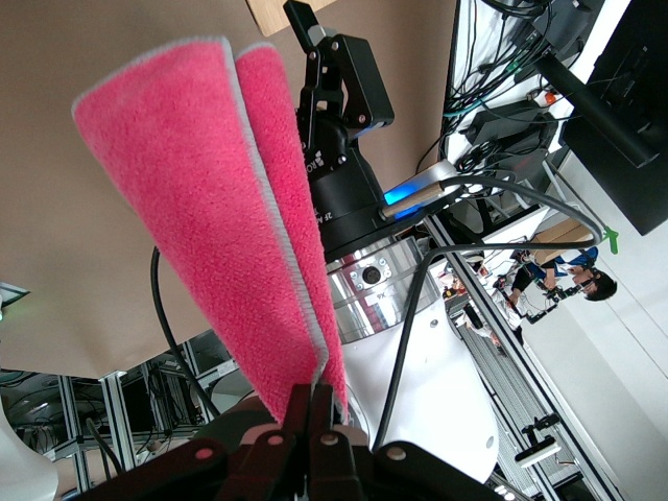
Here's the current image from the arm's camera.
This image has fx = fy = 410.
camera depth of point 260,92:
7.0 in.
relative depth point 551,141 wrt point 108,168:
41.3 in.
point 255,309 observed depth:
7.0 in.
point 167,287 distance to camera:
40.3 in.
distance to point 515,166 minus distance to point 32,261:
20.7 in.
